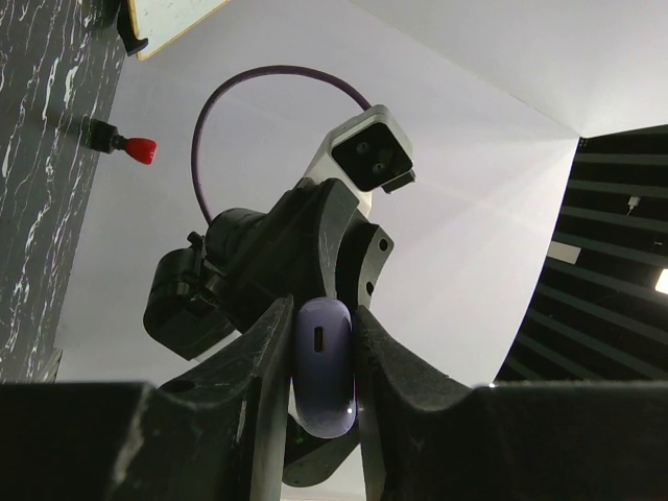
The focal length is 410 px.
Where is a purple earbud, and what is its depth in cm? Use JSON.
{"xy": [324, 381], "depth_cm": 13.3}
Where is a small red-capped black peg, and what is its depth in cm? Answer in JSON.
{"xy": [105, 138], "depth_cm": 54.2}
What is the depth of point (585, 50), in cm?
64.6
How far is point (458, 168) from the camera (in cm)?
85.6
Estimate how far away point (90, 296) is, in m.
0.694
